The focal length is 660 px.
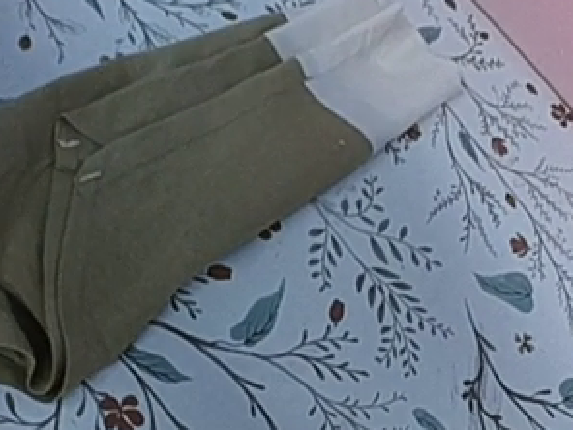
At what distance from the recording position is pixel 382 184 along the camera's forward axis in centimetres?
29.5

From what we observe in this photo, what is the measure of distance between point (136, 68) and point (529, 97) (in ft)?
0.718

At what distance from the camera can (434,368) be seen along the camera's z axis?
265 millimetres

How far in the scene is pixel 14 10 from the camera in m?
0.272

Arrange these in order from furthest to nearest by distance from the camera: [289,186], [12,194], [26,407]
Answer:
[289,186] → [12,194] → [26,407]

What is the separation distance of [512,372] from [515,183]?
0.100 metres

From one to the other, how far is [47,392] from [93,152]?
0.304 feet

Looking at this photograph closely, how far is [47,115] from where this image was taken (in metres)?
0.246

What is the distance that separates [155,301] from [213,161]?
6.2cm

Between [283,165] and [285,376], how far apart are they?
86mm

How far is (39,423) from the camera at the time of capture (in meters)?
0.210

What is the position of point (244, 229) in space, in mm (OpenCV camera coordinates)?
(-16, 6, 259)

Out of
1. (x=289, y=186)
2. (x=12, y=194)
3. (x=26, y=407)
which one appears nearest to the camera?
(x=26, y=407)

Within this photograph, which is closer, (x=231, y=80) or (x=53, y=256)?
(x=53, y=256)

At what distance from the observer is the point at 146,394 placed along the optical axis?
0.226m

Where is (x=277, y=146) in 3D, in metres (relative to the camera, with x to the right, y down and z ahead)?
(-0.004, -0.029, 0.276)

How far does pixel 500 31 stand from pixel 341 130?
14.8 cm

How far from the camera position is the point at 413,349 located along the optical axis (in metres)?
0.266

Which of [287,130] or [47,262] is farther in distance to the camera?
[287,130]

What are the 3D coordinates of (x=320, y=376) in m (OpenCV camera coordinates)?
(0.013, 0.062, 0.249)

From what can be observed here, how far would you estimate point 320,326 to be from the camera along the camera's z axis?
25.8 centimetres

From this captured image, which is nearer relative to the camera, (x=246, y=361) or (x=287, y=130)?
(x=246, y=361)

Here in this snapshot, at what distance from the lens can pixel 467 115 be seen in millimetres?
331
